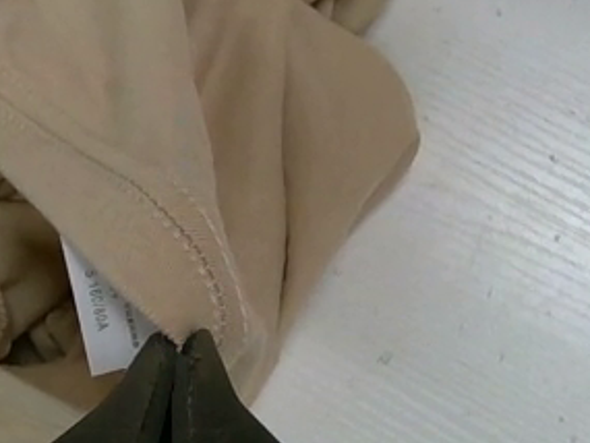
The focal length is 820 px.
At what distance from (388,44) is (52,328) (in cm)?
16.0

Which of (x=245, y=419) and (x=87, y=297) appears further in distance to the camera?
(x=87, y=297)

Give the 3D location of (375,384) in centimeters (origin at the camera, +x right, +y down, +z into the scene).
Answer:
(2.7, 5.6, 28.6)

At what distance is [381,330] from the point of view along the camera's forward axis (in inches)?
11.40

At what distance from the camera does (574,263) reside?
28.7 centimetres

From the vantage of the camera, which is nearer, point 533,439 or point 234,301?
point 234,301

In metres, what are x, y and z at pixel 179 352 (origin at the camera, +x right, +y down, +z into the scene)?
(-0.019, 0.021, 0.131)

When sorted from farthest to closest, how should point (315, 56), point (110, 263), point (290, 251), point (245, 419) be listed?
1. point (315, 56)
2. point (290, 251)
3. point (110, 263)
4. point (245, 419)

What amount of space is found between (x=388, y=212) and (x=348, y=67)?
0.06 meters

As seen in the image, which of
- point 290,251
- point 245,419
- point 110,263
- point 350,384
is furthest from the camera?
point 350,384

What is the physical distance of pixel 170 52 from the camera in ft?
0.66

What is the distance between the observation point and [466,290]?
11.38 inches

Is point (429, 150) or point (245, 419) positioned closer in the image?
point (245, 419)

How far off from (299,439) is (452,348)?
6.2 cm

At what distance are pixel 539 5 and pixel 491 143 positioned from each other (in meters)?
0.05

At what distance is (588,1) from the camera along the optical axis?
11.95 inches

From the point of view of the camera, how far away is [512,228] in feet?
0.96

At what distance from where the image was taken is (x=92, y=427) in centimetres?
9.6

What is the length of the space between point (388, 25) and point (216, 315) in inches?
7.41

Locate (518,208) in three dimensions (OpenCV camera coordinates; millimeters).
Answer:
(77, -4, 293)

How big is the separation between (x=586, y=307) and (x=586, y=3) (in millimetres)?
108

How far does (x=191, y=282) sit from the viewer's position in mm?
153

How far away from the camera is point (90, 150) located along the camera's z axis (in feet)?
0.57
